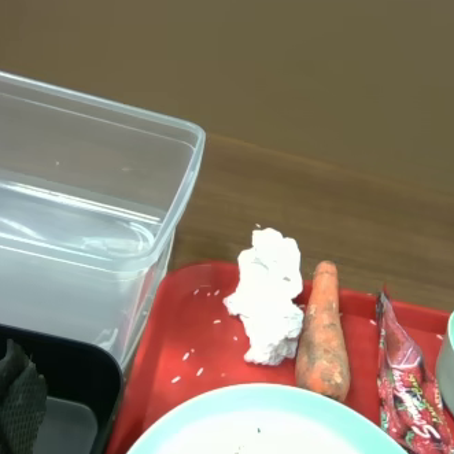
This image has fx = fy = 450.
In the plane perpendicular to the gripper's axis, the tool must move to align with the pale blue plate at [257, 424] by 0.1 cm to the right and 15.0 cm down.
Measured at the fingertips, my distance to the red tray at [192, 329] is 22.9 cm.
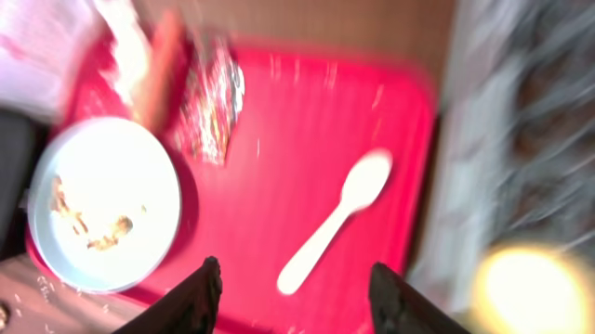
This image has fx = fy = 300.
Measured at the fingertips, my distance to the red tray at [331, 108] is 24.9 cm.
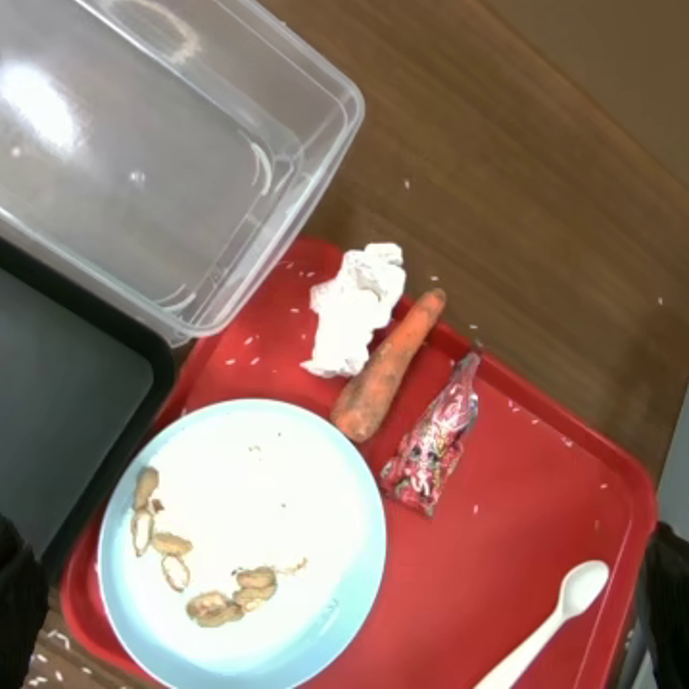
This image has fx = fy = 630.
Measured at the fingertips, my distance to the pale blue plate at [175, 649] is 33.9 cm.
